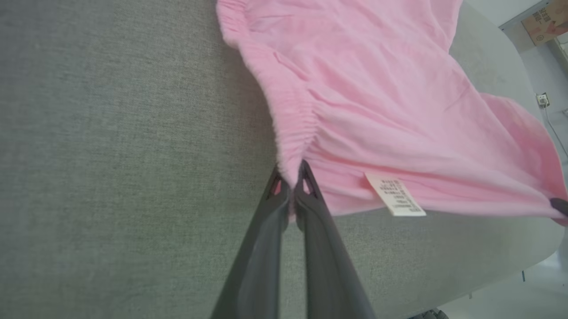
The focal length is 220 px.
1. I'm trying to figure out if point (345, 152) or point (312, 18) is closer to the camera. Which?
Point (345, 152).
2. I'm trying to figure out if point (171, 279) or point (404, 91) is closer to the camera. Which?
Point (171, 279).
3. Depth reading at point (440, 230)? Roughly is fine. Spell it out.
Twenty-one centimetres.
4. What's the distance to point (434, 247) from the camera position? Roughly is fine. Spell it out.
Twenty centimetres.
5. Any idea how far point (434, 247) is from point (345, 152)? Roughly is fine. Spell it out.
Fifteen centimetres.
6. How far is point (423, 111) from where the picture was taken? Roughly is fine. Spell it out.
Twenty-one centimetres.
